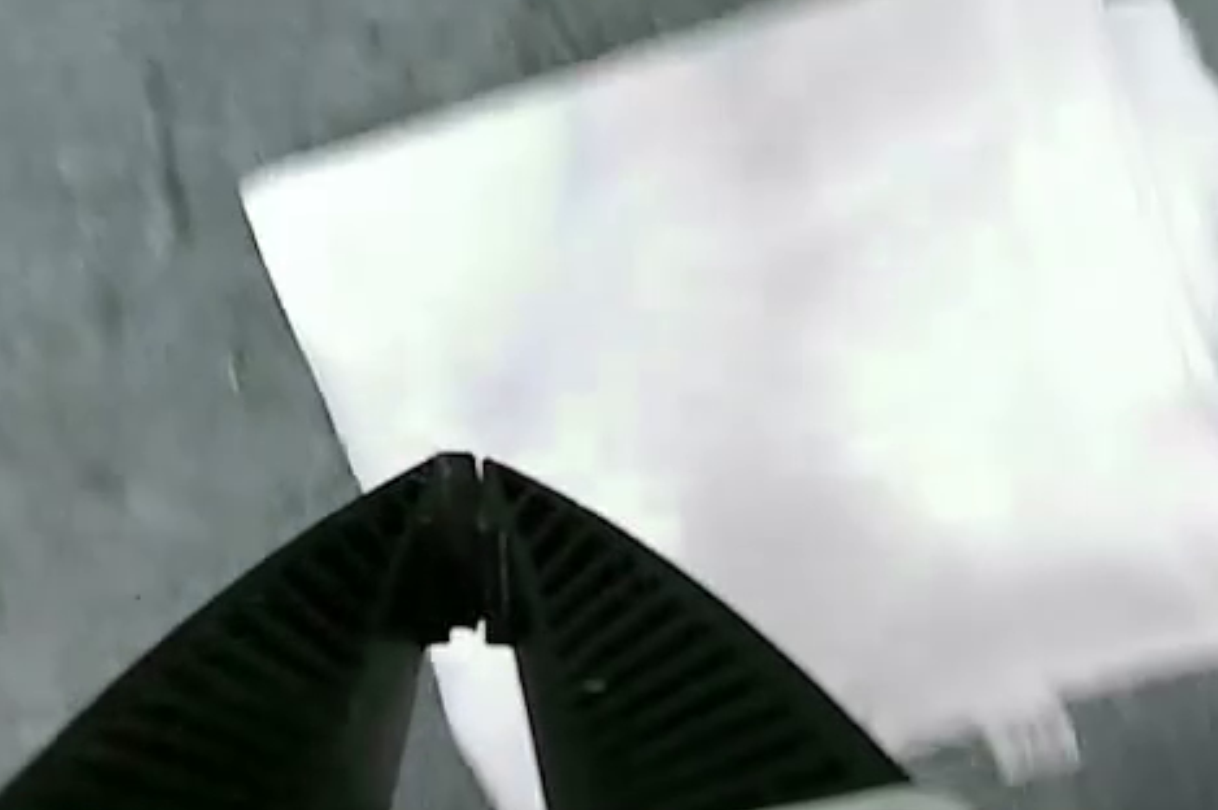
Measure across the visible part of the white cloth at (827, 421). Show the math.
Actual size ≈ 15.3 cm
Endpoints: (702, 30), (931, 744)
Size in the image = √((931 − 702)² + (744 − 30)²) = 750 px
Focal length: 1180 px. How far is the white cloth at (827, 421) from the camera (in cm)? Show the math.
Depth = focal length × actual size / size in the image = 1180 × 15.3 / 750 = 24.1 cm
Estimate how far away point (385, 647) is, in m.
0.104
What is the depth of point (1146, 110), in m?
0.233
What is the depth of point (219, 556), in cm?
23.1
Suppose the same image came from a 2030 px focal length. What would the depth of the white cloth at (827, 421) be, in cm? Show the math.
Depth = focal length × actual size / size in the image = 2030 × 15.3 / 750 = 41.4 cm
